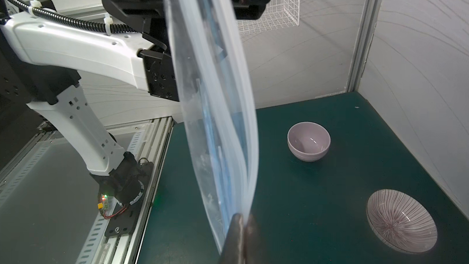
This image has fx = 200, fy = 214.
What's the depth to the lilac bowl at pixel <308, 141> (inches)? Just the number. 23.7
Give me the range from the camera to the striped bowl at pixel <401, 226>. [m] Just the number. 0.407
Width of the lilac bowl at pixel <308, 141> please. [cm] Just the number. 12.1
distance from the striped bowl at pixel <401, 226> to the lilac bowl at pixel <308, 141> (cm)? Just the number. 27.2
